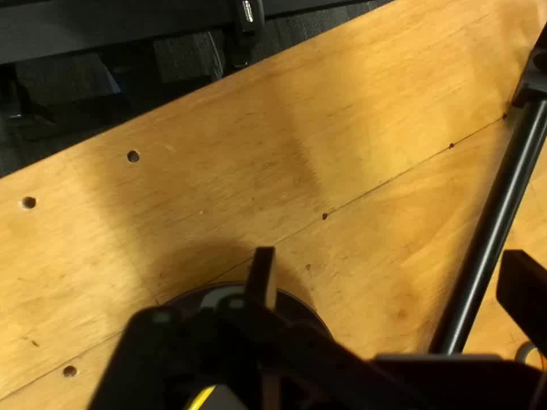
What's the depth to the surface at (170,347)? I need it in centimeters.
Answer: 9.8 centimeters.
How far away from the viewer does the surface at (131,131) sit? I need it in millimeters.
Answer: 339 millimeters.
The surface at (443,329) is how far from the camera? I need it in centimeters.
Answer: 36.6 centimeters.
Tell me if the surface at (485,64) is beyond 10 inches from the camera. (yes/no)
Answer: Yes.
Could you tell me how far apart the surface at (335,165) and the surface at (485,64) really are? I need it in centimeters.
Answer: 18.6 centimeters.
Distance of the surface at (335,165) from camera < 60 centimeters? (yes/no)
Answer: Yes.
